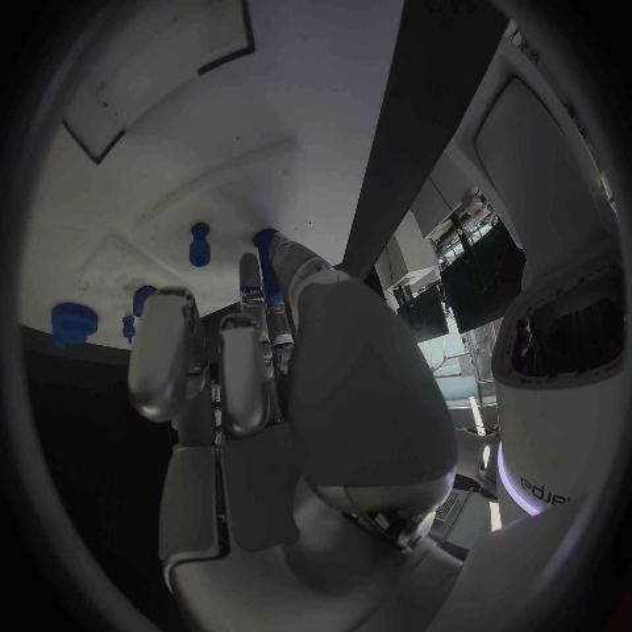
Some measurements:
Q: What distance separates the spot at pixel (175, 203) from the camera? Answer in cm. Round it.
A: 8 cm.
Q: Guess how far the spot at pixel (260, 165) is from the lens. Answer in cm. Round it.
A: 8 cm.
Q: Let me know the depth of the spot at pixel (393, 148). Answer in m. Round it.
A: 0.10 m.
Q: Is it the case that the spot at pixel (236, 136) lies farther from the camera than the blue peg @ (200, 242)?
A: Nope.
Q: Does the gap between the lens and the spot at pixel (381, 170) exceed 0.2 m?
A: Nope.
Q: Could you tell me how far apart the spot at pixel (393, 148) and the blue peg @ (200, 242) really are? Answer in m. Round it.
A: 0.14 m.
